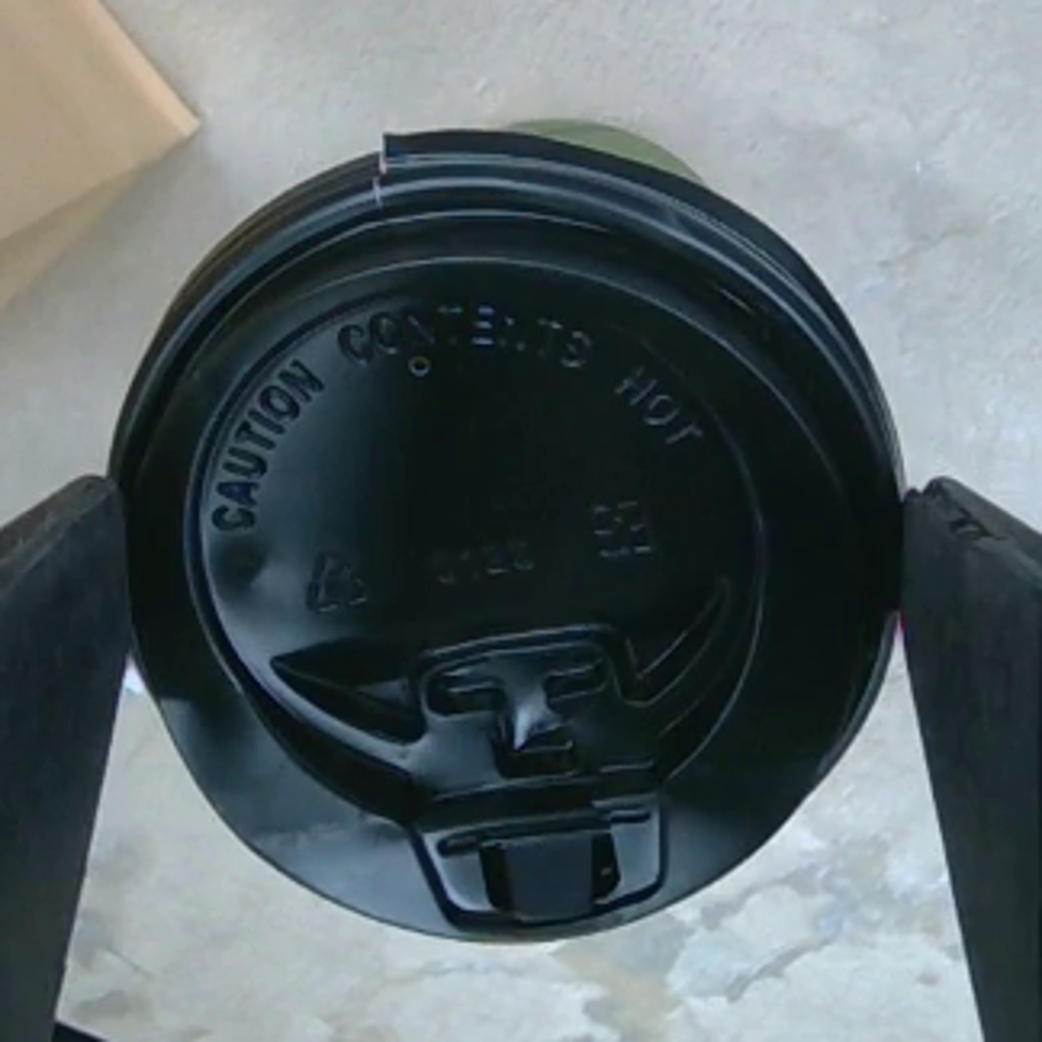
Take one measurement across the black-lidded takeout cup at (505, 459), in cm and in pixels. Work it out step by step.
Physical size ≈ 8.4 cm
Opposite edges: (463, 133), (567, 937)
Apparent size = √((567 - 463)² + (937 - 133)²) = 811 px
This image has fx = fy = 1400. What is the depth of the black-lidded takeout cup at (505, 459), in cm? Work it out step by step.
Distance from the camera = focal length · physical size / apparent size = 1400 · 8.4 / 811 = 14.5 cm
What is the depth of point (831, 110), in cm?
24.6
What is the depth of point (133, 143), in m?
0.255
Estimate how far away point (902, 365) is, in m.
0.261
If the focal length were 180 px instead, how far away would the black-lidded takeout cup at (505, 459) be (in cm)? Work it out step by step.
Distance from the camera = focal length · physical size / apparent size = 180 · 8.4 / 811 = 1.9 cm
